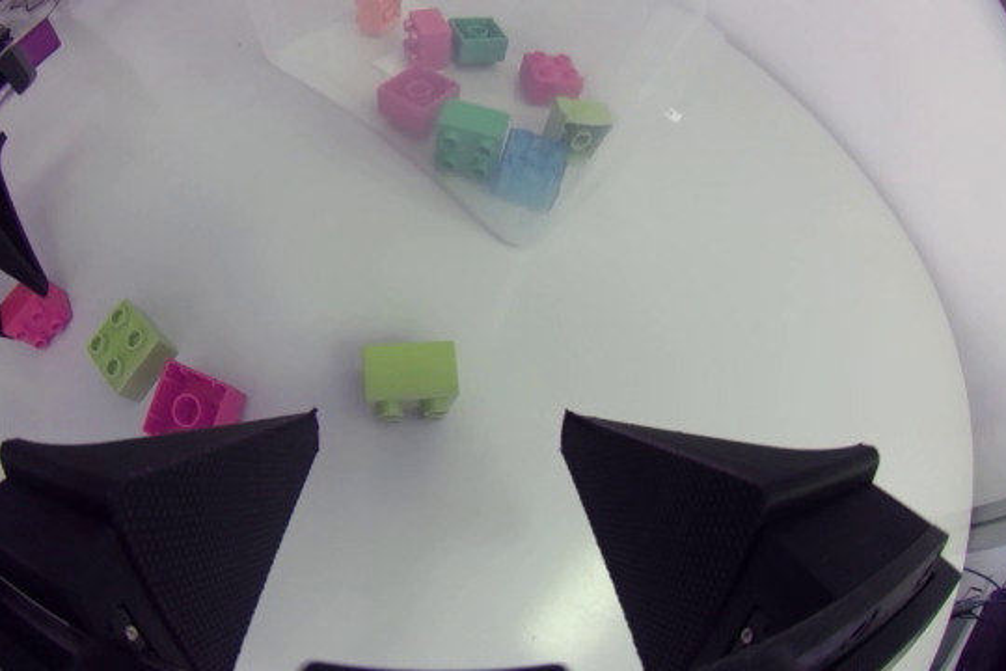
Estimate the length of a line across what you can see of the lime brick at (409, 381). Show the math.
Real span: about 3.2 cm
Opposite edges: (362, 381), (457, 381)
Apparent span = 457 - 362 = 95 px
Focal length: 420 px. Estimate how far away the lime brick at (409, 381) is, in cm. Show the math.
Distance = focal length * real span / apparent span = 420 * 3.2 / 95 = 14.1 cm
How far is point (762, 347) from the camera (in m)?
0.193
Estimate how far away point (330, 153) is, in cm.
21.0
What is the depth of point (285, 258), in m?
0.185
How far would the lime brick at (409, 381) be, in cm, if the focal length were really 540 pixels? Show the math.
Distance = focal length * real span / apparent span = 540 * 3.2 / 95 = 18.2 cm
